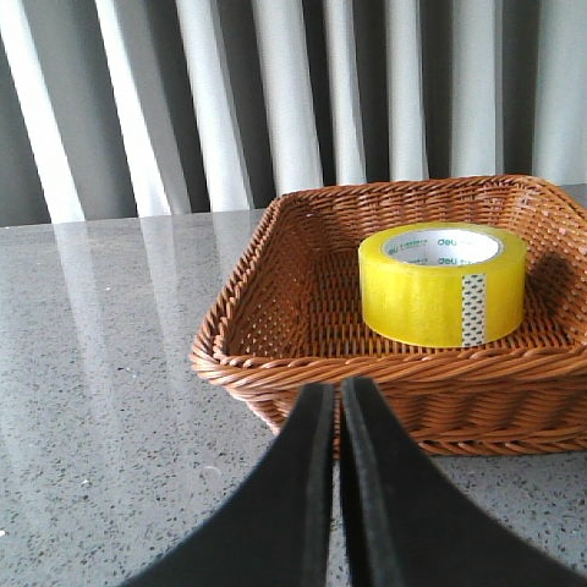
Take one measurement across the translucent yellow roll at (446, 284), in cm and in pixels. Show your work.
Actual size ≈ 10.3 cm
Edge pixels: (361, 284), (524, 284)
Size in pixels = 524 - 361 = 163 px
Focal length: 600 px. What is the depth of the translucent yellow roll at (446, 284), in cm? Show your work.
Distance from the camera = focal length · actual size / size in pixels = 600 · 10.3 / 163 = 37.9 cm
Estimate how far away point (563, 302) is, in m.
0.40
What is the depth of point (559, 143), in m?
0.75
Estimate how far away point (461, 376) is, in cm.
24.9
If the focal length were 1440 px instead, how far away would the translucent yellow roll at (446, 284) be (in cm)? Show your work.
Distance from the camera = focal length · actual size / size in pixels = 1440 · 10.3 / 163 = 91.0 cm
